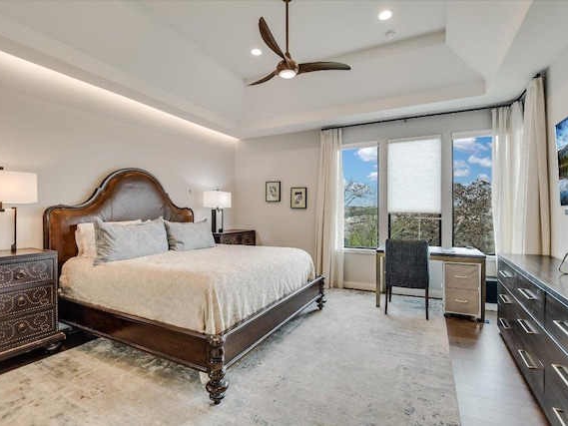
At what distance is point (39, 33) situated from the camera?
285 centimetres

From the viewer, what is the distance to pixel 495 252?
426 cm

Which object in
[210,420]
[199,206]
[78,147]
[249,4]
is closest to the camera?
[210,420]

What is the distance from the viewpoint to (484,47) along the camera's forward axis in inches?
122

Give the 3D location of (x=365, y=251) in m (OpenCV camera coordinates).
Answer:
(1.39, 0.66, 5.12)

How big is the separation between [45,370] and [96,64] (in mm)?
3009

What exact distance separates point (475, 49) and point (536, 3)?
4.04ft

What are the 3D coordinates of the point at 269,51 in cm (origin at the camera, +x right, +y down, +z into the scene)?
(-19, -212, 397)

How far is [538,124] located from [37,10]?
4.92 m

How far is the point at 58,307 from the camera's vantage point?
3.13 metres

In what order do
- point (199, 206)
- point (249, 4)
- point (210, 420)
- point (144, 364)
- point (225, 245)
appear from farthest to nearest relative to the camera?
1. point (199, 206)
2. point (225, 245)
3. point (249, 4)
4. point (144, 364)
5. point (210, 420)

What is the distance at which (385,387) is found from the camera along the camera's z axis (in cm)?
225

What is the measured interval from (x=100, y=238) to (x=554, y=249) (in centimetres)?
460

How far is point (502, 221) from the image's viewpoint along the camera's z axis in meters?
4.07

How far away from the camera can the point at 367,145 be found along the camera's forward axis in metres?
5.16

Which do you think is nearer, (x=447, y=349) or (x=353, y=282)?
(x=447, y=349)

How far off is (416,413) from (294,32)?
12.6ft

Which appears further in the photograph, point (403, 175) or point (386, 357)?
point (403, 175)

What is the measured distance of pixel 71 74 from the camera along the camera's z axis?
3.30m

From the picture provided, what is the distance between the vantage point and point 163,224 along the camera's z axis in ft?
13.0

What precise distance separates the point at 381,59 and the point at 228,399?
4.11m

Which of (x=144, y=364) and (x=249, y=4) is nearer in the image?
(x=144, y=364)

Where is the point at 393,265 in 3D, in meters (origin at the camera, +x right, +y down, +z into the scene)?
(1.37, 0.66, 3.76)
